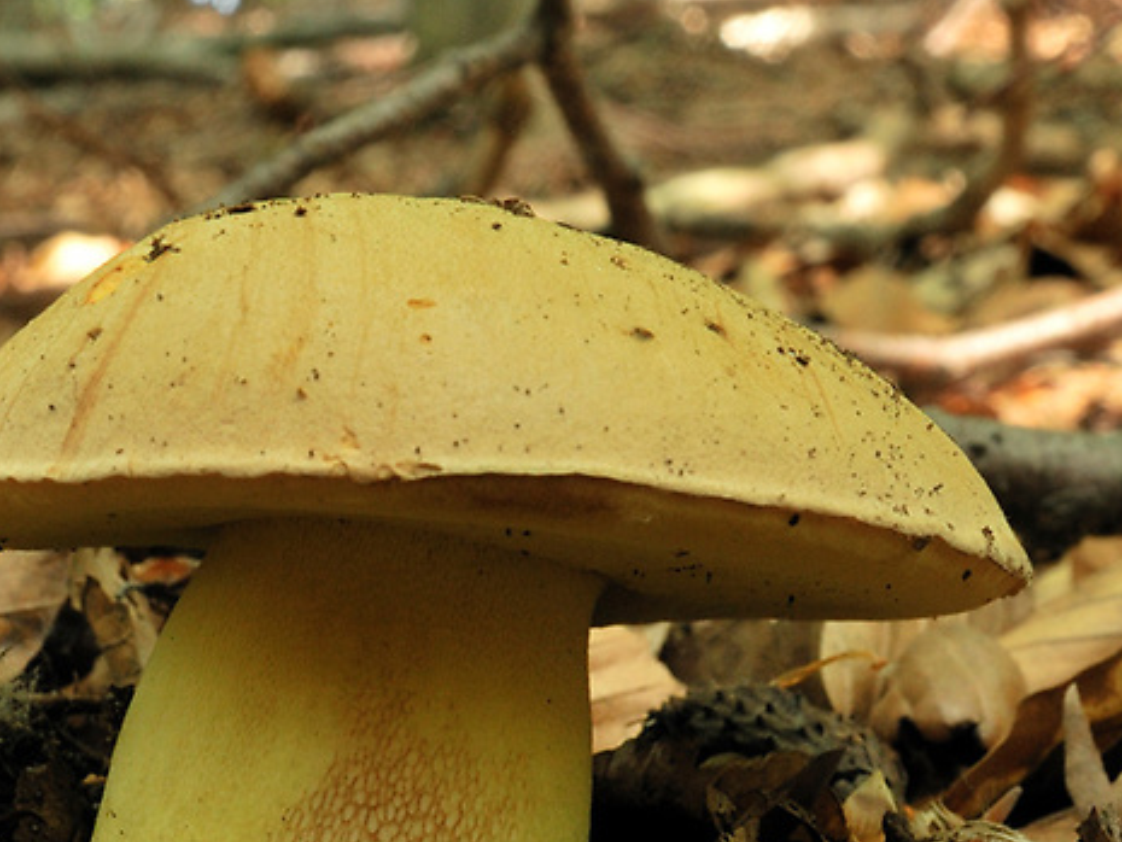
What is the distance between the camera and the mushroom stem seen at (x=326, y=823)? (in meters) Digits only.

0.214

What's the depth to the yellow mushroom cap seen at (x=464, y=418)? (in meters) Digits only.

0.184

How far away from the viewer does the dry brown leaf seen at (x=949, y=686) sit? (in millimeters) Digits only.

278

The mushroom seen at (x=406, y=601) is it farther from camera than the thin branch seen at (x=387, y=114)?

No.

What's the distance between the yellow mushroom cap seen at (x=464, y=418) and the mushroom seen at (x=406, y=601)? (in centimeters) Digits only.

3.5

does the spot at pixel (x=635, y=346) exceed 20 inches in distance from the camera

No.

